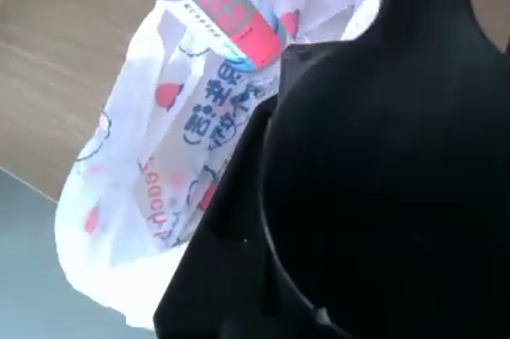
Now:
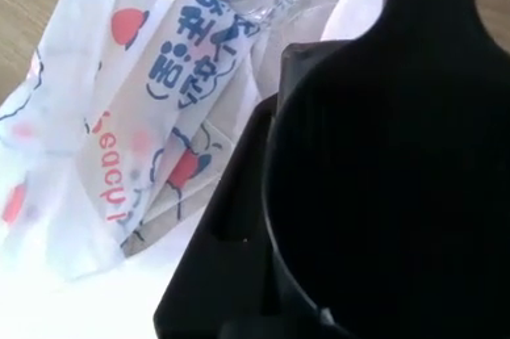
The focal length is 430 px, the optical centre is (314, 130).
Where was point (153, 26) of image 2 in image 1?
[186, 94]
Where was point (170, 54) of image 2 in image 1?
[200, 112]
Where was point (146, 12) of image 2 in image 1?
[181, 85]
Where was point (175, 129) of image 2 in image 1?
[205, 165]
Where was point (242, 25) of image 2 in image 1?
[252, 91]
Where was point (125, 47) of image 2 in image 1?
[166, 110]
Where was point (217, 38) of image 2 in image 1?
[234, 100]
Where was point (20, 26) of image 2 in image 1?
[62, 104]
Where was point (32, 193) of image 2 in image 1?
[103, 213]
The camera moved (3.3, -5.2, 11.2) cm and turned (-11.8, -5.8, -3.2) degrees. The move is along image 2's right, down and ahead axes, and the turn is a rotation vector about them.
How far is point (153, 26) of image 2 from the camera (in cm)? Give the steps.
Match in image 1: (186, 94)
Lens distortion: small
Without the rotation = (186, 94) rotated by (11.8, 5.8, 3.2) degrees = (233, -2)
Disparity in x = 233 - 153 = 80 px
Pixels from centre = 233 - 314 = -81 px
Depth = (focal length * move right - pixels from centre * move ahead) / disparity = (430 * 3.3 - (-81) * 11.2) / 80 = (1419 - (-907.2)) / 80 = 2326.2 / 80 = 29.1 cm
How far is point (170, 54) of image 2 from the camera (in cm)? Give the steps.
Match in image 1: (200, 112)
Lens distortion: small
Without the rotation = (200, 112) rotated by (11.8, 5.8, 3.2) degrees = (246, 17)
Disparity in x = 246 - 170 = 76 px
Pixels from centre = 246 - 314 = -68 px
Depth = (focal length * move right - pixels from centre * move ahead) / disparity = (430 * 3.3 - (-68) * 11.2) / 76 = (1419 - (-761.6)) / 76 = 2180.6 / 76 = 28.7 cm
